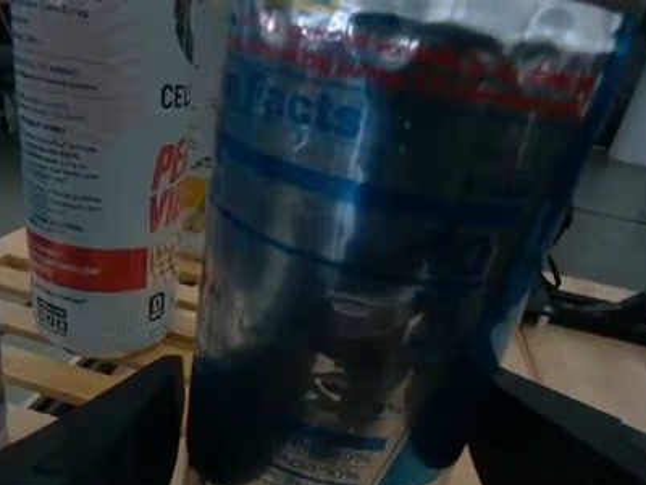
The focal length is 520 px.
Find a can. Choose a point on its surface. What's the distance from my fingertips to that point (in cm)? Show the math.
Where the fingertips would meet: pixel (334, 387), depth ≈ 11.0 cm
Can: pixel (100, 50), depth ≈ 14.8 cm
Forward = object depth − fingertip depth = 14.8 − 11.0 = 3.8 cm
Right of the fingertips ≈ -6.3 cm
Down from the fingertips ≈ -8.9 cm
Straight-line distance = √(forward² + right² + down²) = √(3.8² + (-6.3)² + (-8.9)²) = 11.5 cm
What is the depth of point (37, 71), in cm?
15.3
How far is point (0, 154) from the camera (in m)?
3.441
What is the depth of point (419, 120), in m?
0.057
